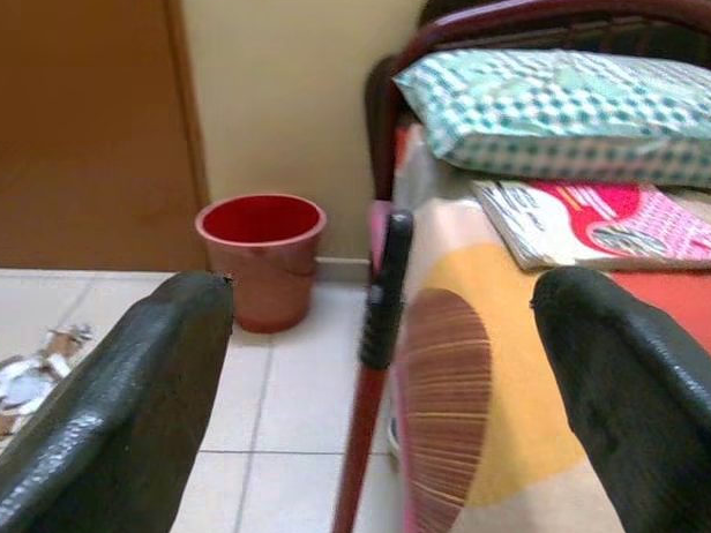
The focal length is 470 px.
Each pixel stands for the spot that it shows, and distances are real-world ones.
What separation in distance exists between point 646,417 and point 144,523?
72 mm

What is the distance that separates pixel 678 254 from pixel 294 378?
801mm

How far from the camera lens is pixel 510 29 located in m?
0.938

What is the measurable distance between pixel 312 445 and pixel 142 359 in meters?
0.965

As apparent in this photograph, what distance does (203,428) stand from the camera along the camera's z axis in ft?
0.275

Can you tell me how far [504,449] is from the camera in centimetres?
38.5

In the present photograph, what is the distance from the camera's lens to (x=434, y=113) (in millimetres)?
705

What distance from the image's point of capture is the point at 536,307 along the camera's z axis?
0.333ft

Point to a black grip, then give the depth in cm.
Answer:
(379,305), 25.6 cm

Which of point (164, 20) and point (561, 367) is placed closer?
point (561, 367)

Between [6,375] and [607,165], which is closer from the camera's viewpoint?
[607,165]

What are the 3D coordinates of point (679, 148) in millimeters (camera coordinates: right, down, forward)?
(458, -168, 667)

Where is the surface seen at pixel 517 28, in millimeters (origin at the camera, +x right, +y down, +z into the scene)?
(325, -478, 939)

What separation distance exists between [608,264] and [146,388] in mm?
565

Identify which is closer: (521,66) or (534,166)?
(534,166)

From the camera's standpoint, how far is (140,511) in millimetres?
64

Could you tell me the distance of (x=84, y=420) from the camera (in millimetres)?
56

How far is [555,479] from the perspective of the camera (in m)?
0.342
